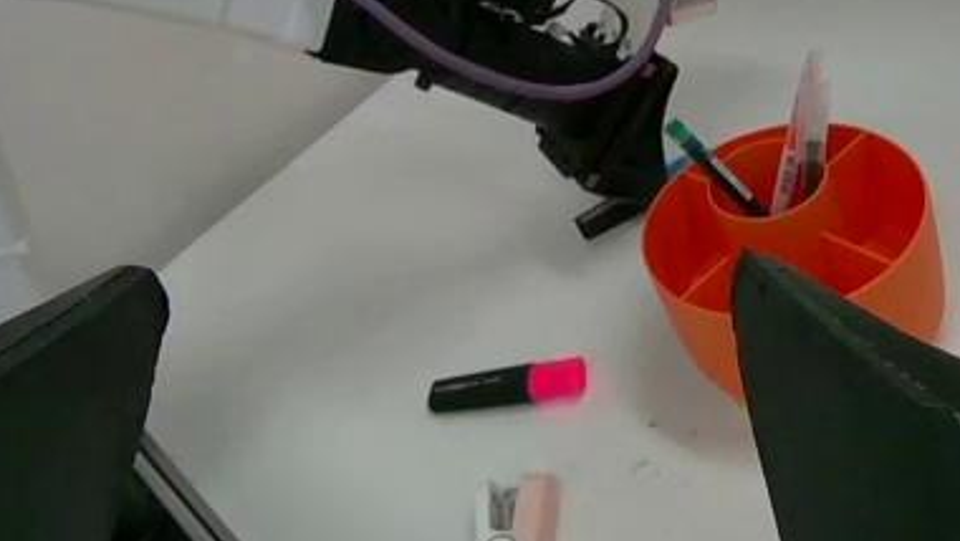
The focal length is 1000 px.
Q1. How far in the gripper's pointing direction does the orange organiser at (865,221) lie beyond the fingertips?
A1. ~0.227 m.

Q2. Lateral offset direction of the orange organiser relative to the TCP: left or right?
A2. Right.

